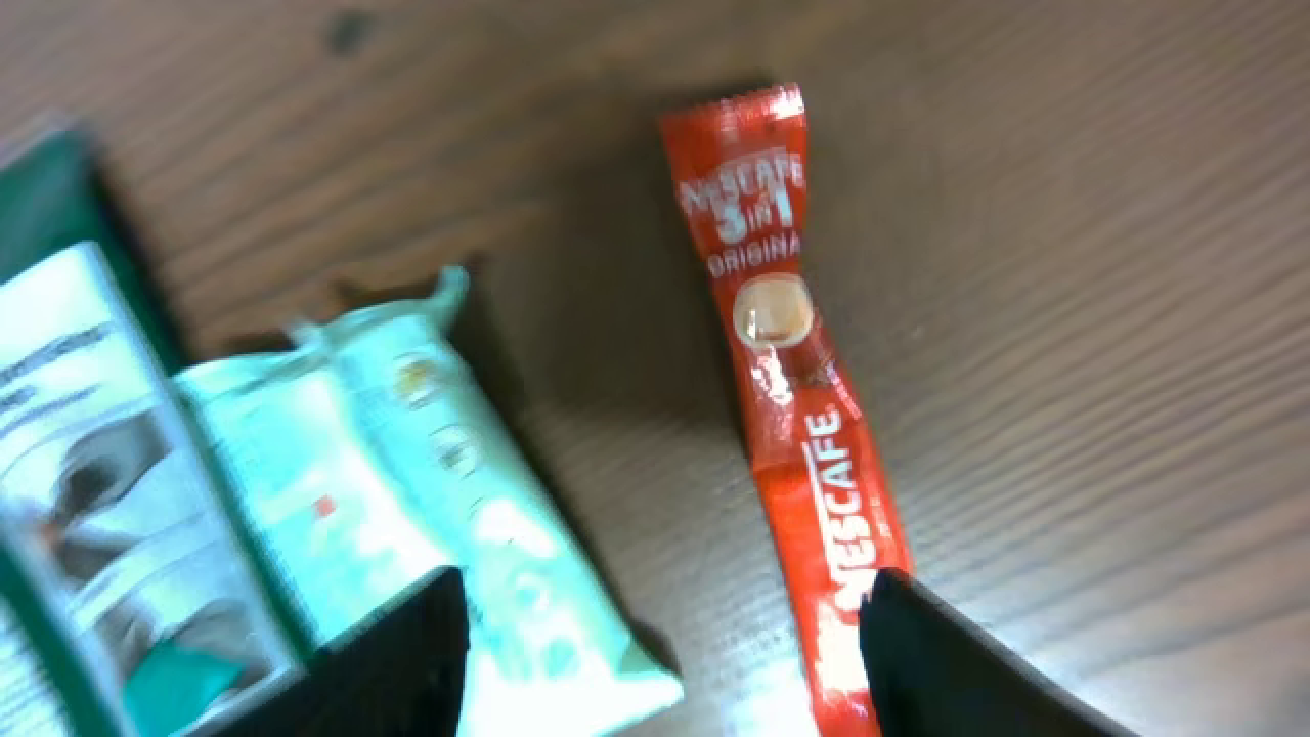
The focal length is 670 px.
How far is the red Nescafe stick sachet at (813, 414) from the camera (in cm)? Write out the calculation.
Real size: about 2.8 cm
Opposite edges: (743, 431), (859, 403)
Size in the image = sqrt((859 - 743)^2 + (431 - 403)^2) = 119 px
Distance from the camera = focal length * real size / size in the image = 670 * 2.8 / 119 = 15.8 cm
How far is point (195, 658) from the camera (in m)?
0.172
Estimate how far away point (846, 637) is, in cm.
15.6
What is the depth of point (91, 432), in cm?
17.9
